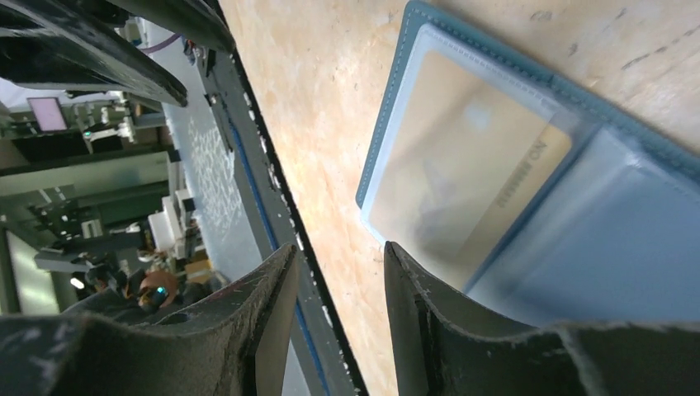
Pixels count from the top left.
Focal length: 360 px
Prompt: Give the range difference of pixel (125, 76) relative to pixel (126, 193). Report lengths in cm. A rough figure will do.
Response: -521cm

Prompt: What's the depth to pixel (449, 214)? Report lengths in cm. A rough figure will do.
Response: 13cm

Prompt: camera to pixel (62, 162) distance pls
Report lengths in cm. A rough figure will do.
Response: 480cm

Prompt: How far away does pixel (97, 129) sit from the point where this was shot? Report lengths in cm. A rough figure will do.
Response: 317cm

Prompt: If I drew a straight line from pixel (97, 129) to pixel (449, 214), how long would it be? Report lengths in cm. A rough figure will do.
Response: 387cm

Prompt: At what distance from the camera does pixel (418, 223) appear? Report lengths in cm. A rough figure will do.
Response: 15cm

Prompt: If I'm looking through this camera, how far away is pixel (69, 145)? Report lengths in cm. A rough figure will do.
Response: 472cm

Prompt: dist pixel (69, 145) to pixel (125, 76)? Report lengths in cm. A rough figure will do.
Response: 596cm

